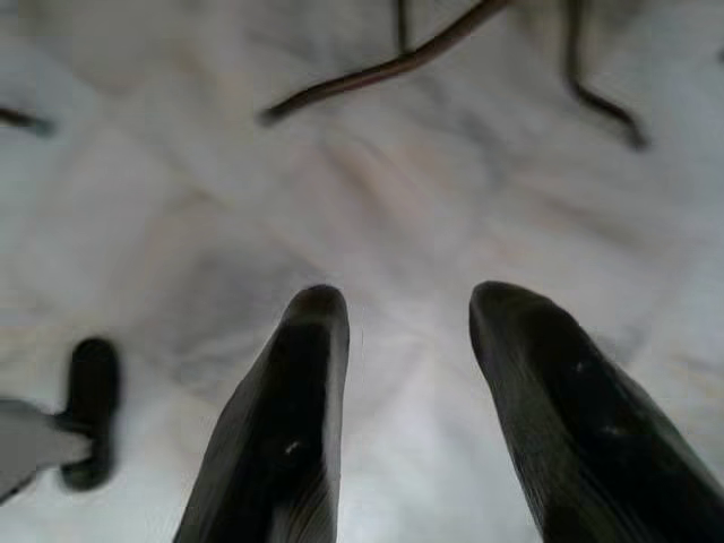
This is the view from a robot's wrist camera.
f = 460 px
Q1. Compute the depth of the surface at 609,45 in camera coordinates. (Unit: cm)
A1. Somewhere near 85.7 cm.

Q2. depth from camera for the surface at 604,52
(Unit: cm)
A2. I'd estimate 85.5 cm.

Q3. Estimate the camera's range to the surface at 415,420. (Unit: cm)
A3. Roughly 67.7 cm from the viewpoint.

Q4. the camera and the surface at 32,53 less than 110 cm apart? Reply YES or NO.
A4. YES

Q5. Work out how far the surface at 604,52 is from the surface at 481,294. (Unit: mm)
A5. ~966 mm

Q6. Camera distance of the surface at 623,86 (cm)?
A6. It's about 85.0 cm away.

